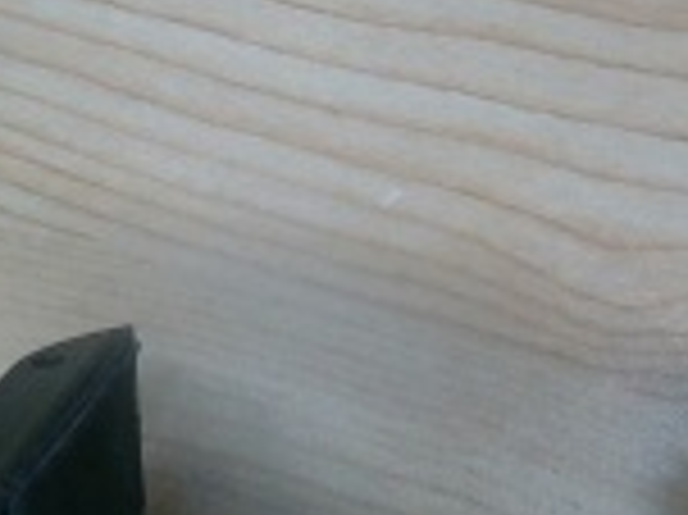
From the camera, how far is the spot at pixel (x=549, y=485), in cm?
Around 10.9 cm

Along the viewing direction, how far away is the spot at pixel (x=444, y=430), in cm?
Around 11.2 cm

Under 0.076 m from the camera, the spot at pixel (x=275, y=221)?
No

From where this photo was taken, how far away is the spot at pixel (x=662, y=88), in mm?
Around 140 mm

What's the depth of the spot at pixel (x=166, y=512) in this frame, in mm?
Around 107 mm

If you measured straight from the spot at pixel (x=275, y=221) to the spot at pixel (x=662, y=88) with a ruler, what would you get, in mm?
Around 58 mm

